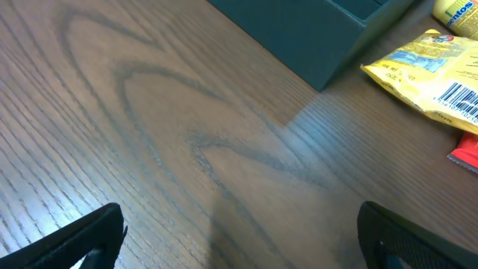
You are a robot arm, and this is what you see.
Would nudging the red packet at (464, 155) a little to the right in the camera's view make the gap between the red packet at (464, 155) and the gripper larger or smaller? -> Larger.
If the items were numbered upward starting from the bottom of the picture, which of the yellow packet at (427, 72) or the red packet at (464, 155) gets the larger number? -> The yellow packet.
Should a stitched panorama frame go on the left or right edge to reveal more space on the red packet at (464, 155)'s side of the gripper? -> Right.
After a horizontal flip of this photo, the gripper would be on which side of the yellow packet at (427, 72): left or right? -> Right.
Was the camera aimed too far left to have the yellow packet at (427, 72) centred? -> Yes.
